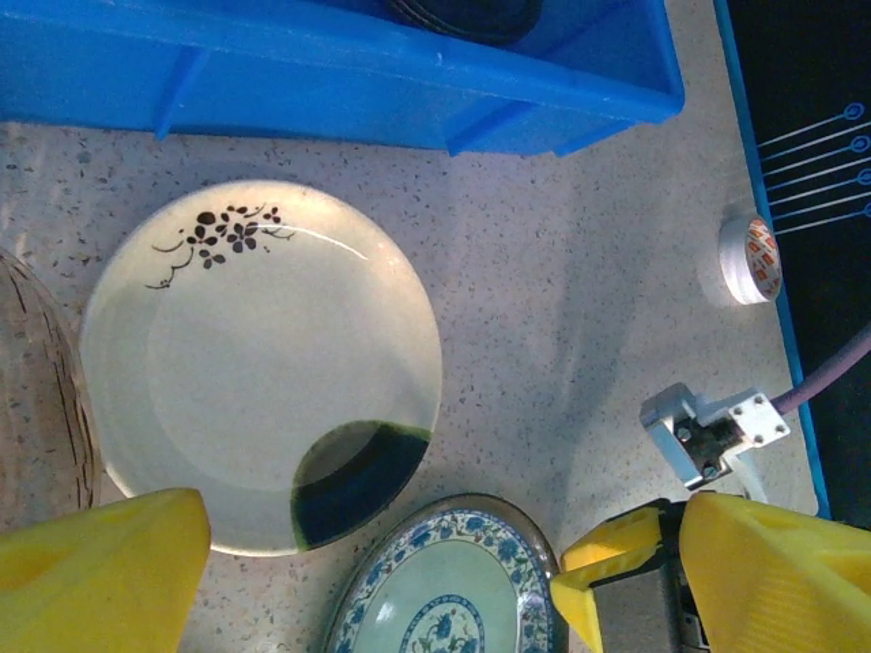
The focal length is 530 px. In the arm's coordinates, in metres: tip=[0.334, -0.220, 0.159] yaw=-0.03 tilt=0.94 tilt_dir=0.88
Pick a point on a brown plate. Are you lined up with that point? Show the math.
Brown plate: at (34, 395)
Where the gripper would land, going straight down: (203, 477)
Gap right in the picture ≈ -0.057 m
Gap up in the picture ≈ 0.028 m
Picture right, in the arm's axes = (cos(yaw), sin(yaw)) = (cos(-0.03), sin(-0.03)) = (1.000, -0.030)
Picture up, in the arm's axes = (-sin(yaw), cos(yaw)) = (0.030, 1.000)
Move = gap right × picture right + gap up × picture up = -0.057 × (1.000, -0.030) + 0.028 × (0.030, 1.000) = (-0.056, 0.030) m
Goal = tip + move = (0.334, -0.220) + (-0.056, 0.030) = (0.278, -0.190) m
Length of the move = √((-0.056)² + 0.030²) = 0.064 m
Lined up (within 0.02 m)? 0.064 ≥ 0.02, so no
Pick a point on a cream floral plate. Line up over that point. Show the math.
Cream floral plate: at (260, 354)
Where the gripper would land, going straight down: (203, 477)
Gap right in the picture ≈ 0.018 m
Gap up in the picture ≈ 0.051 m
Picture right, in the arm's axes = (cos(yaw), sin(yaw)) = (cos(-0.03), sin(-0.03)) = (1.000, -0.030)
Picture up, in the arm's axes = (-sin(yaw), cos(yaw)) = (0.030, 1.000)
Move = gap right × picture right + gap up × picture up = 0.018 × (1.000, -0.030) + 0.051 × (0.030, 1.000) = (0.020, 0.050) m
Goal = tip + move = (0.334, -0.220) + (0.020, 0.050) = (0.354, -0.170) m
Length of the move = √(0.020² + 0.050²) = 0.054 m
Lined up before moving (within 0.02 m)? 0.054 ≥ 0.02, so no
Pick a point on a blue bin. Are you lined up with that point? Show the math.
Blue bin: at (342, 82)
Where the gripper would land, going straight down: (203, 477)
Gap right in the picture ≈ 0.015 m
Gap up in the picture ≈ 0.142 m
Picture right, in the arm's axes = (cos(yaw), sin(yaw)) = (cos(-0.03), sin(-0.03)) = (1.000, -0.030)
Picture up, in the arm's axes = (-sin(yaw), cos(yaw)) = (0.030, 1.000)
Move = gap right × picture right + gap up × picture up = 0.015 × (1.000, -0.030) + 0.142 × (0.030, 1.000) = (0.019, 0.142) m
Goal = tip + move = (0.334, -0.220) + (0.019, 0.142) = (0.353, -0.078) m
Length of the move = √(0.019² + 0.142²) = 0.143 m
Lined up (within 0.02 m)? 0.143 ≥ 0.02, so no
